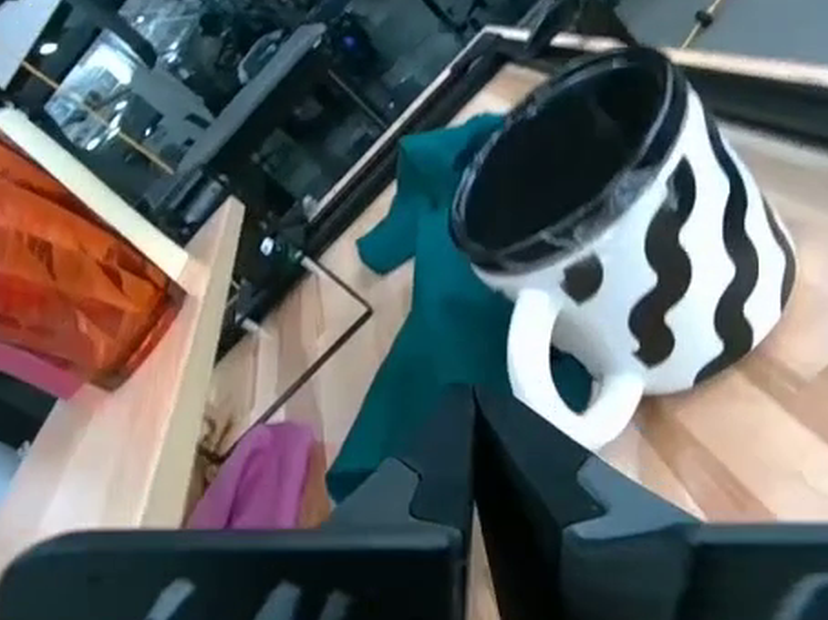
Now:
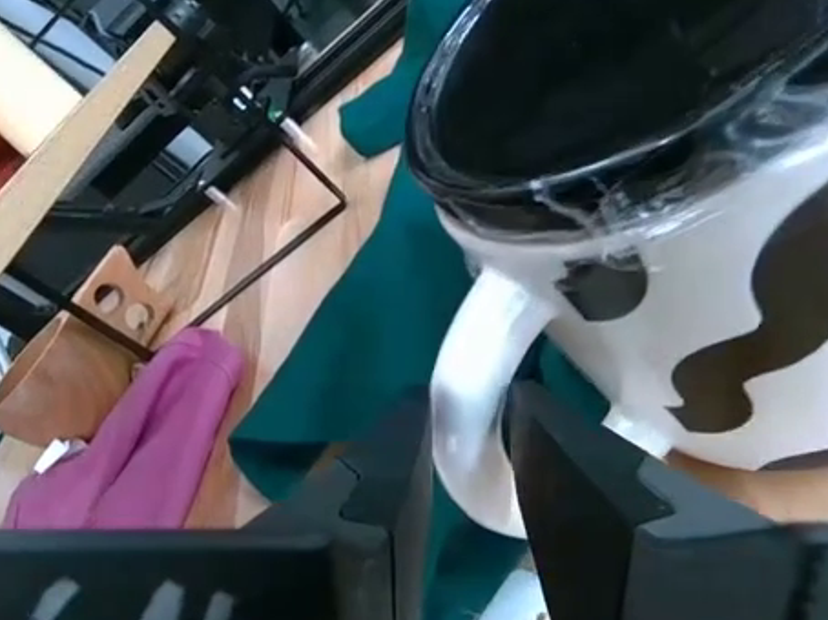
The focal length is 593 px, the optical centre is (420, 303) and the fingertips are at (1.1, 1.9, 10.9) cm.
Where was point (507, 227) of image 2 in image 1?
[531, 260]
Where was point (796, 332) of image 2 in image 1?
[675, 283]
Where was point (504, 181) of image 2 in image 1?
[524, 238]
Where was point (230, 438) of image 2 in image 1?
[327, 478]
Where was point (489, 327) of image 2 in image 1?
[533, 321]
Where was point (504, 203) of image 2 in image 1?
[526, 250]
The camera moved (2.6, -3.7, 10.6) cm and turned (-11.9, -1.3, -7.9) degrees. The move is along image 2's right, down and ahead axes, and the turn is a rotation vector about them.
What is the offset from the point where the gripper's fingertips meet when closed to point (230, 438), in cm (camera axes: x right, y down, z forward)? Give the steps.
Same point in image 1: (327, 478)
Lens distortion: small
With the camera's turn undone = (327, 478) rotated by (11.9, 1.3, 7.9) degrees = (330, 337)
Disparity in y = 337 - 438 = -101 px
Pixels from centre = 337 - 303 = 34 px
Depth = (focal length * move down - pixels from centre * move ahead) / disparity = (593 * (-3.7) - 34 * 10.6) / (-101) = (-2194.1 - 360.4) / (-101) = -2554.5 / (-101) = 25.3 cm
Right of the camera = (x - centre x) * depth / focal length = (230 - 420) * 25.3 / 593 = -8.1 cm
Down from the camera = (y - centre y) * depth / focal length = (438 - 303) * 25.3 / 593 = 5.8 cm
Offset = (right, down, depth) - fingertips = (-8.1, 5.8, 25.3) - (1.1, 1.9, 10.9) = (-9.2, 3.9, 14.4) cm
Between the fingers? no
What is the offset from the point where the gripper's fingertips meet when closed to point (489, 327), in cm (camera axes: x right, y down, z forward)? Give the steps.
Same point in image 1: (533, 321)
Lens distortion: small
With the camera's turn undone = (533, 321) rotated by (11.9, 1.3, 7.9) degrees = (554, 214)
Disparity in y = 214 - 327 = -113 px
Pixels from centre = 214 - 303 = -89 px
Depth = (focal length * move down - pixels from centre * move ahead) / disparity = (593 * (-3.7) - (-89) * 10.6) / (-113) = (-2194.1 - (-943.4)) / (-113) = -1250.7 / (-113) = 11.1 cm
Right of the camera = (x - centre x) * depth / focal length = (489 - 420) * 11.1 / 593 = 1.3 cm
Down from the camera = (y - centre y) * depth / focal length = (327 - 303) * 11.1 / 593 = 0.4 cm
Offset = (right, down, depth) - fingertips = (1.3, 0.4, 11.1) - (1.1, 1.9, 10.9) = (0.2, -1.5, 0.2) cm
Between the fingers? maybe
